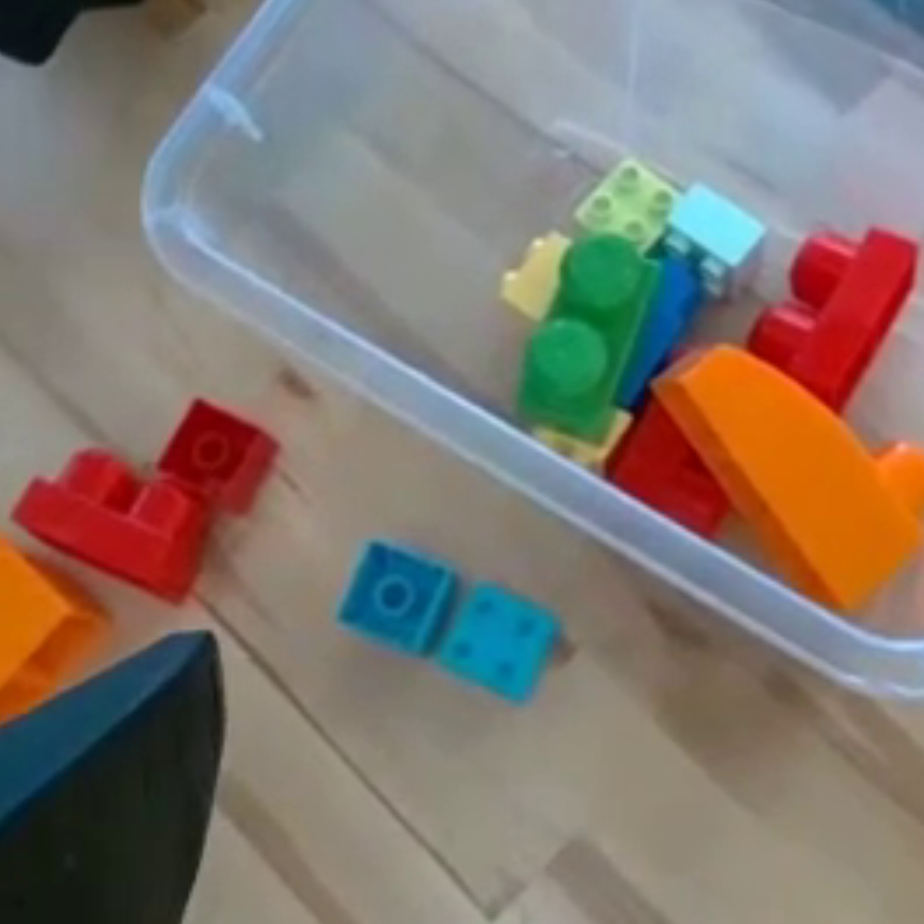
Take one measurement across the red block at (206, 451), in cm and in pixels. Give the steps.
Actual size ≈ 3.8 cm
Endpoints: (172, 434), (259, 478)
Size in pixels = sqrt((259 - 172)^2 + (478 - 434)^2) = 97 px
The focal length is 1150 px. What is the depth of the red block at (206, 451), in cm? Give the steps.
Depth = focal length * actual size / size in pixels = 1150 * 3.8 / 97 = 45.1 cm
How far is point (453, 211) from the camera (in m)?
0.462
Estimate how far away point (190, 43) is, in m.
0.503
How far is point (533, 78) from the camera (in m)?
0.474
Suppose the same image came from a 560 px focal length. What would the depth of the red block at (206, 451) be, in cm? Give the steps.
Depth = focal length * actual size / size in pixels = 560 * 3.8 / 97 = 21.9 cm
